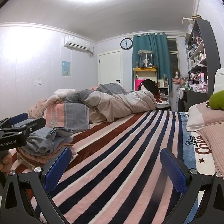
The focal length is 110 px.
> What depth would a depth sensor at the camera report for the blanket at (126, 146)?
21.1 inches.
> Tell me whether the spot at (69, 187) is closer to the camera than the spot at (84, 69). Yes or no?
Yes.
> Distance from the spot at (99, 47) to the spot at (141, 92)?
125.2 inches.
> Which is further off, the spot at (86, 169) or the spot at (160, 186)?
The spot at (86, 169).
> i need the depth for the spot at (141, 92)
45.5 inches.
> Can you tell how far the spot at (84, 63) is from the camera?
120.7 inches.
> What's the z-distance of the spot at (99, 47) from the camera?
132.5 inches.
